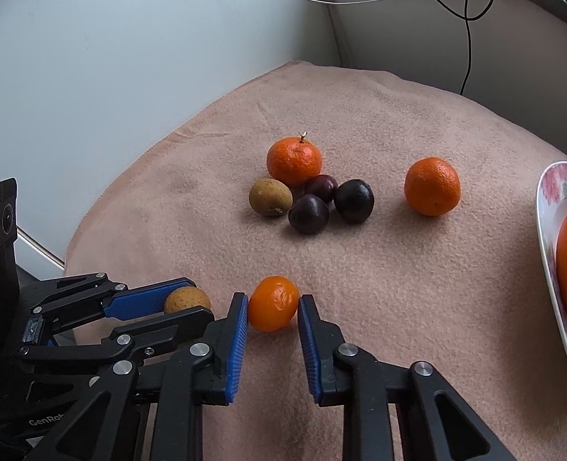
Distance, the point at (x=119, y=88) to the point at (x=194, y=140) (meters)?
0.120 meters
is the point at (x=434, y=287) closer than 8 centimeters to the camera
No
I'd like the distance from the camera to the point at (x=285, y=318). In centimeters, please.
11.3 centimeters
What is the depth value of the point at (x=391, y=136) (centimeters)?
19.5 centimeters
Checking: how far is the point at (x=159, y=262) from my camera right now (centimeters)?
17.9 centimeters
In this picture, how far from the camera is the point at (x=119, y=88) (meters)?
0.216 meters
